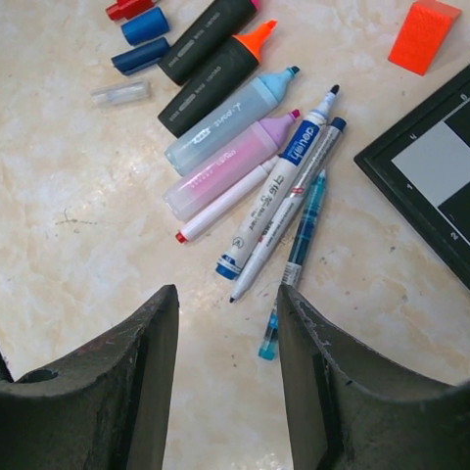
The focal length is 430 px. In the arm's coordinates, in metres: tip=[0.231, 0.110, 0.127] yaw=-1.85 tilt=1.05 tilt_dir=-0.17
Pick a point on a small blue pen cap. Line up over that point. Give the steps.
Small blue pen cap: pixel (133, 61)
Where the gripper would land: (265, 303)
Gap right in the image ≈ -0.092 m
Gap up in the image ≈ 0.167 m
Image right, in the arm's axes = (cos(yaw), sin(yaw)) = (cos(-1.85), sin(-1.85)) = (-0.276, -0.961)
Image up, in the arm's axes = (-sin(yaw), cos(yaw)) = (0.961, -0.276)
Move = gap right × image right + gap up × image up = -0.092 × (-0.276, -0.961) + 0.167 × (0.961, -0.276) = (0.186, 0.042) m
New position = tip + move = (0.231, 0.110) + (0.186, 0.042) = (0.417, 0.152) m
Distance to move = √(0.186² + 0.042²) = 0.191 m
Lined up before the move (within 0.02 m)? 0.191 ≥ 0.02, so no
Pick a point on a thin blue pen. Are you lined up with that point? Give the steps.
Thin blue pen: pixel (304, 237)
Where the gripper would land: (265, 303)
Gap right in the image ≈ 0.024 m
Gap up in the image ≈ 0.038 m
Image right, in the arm's axes = (cos(yaw), sin(yaw)) = (cos(-1.85), sin(-1.85)) = (-0.276, -0.961)
Image up, in the arm's axes = (-sin(yaw), cos(yaw)) = (0.961, -0.276)
Move = gap right × image right + gap up × image up = 0.024 × (-0.276, -0.961) + 0.038 × (0.961, -0.276) = (0.030, -0.034) m
New position = tip + move = (0.231, 0.110) + (0.030, -0.034) = (0.261, 0.076) m
Distance to move = √(0.030² + (-0.034)²) = 0.045 m
Lined up (within 0.02 m)? 0.045 ≥ 0.02, so no
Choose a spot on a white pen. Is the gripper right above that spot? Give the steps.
White pen: pixel (286, 212)
Where the gripper would land: (265, 303)
Gap right in the image ≈ 0.014 m
Gap up in the image ≈ 0.054 m
Image right, in the arm's axes = (cos(yaw), sin(yaw)) = (cos(-1.85), sin(-1.85)) = (-0.276, -0.961)
Image up, in the arm's axes = (-sin(yaw), cos(yaw)) = (0.961, -0.276)
Move = gap right × image right + gap up × image up = 0.014 × (-0.276, -0.961) + 0.054 × (0.961, -0.276) = (0.048, -0.028) m
New position = tip + move = (0.231, 0.110) + (0.048, -0.028) = (0.279, 0.082) m
Distance to move = √(0.048² + (-0.028)²) = 0.056 m
Lined up (within 0.02 m)? 0.056 ≥ 0.02, so no
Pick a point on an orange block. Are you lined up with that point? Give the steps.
Orange block: pixel (430, 24)
Where the gripper would land: (265, 303)
Gap right in the image ≈ 0.102 m
Gap up in the image ≈ 0.161 m
Image right, in the arm's axes = (cos(yaw), sin(yaw)) = (cos(-1.85), sin(-1.85)) = (-0.276, -0.961)
Image up, in the arm's axes = (-sin(yaw), cos(yaw)) = (0.961, -0.276)
Move = gap right × image right + gap up × image up = 0.102 × (-0.276, -0.961) + 0.161 × (0.961, -0.276) = (0.127, -0.142) m
New position = tip + move = (0.231, 0.110) + (0.127, -0.142) = (0.358, -0.032) m
Distance to move = √(0.127² + (-0.142)²) = 0.191 m
Lined up (within 0.02 m)? 0.191 ≥ 0.02, so no
